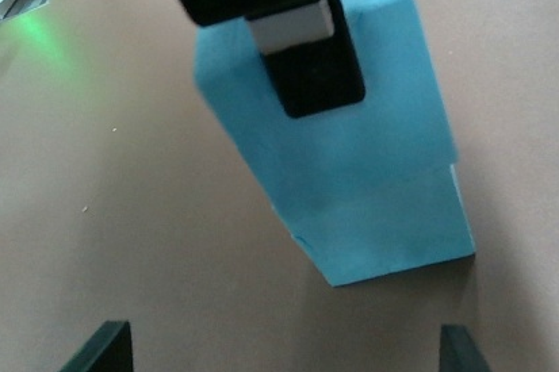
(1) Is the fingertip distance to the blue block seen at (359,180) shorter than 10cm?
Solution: Yes.
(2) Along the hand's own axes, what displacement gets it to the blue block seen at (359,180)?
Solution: 2.2cm to the right; 4.7cm up; 1.4cm forward.
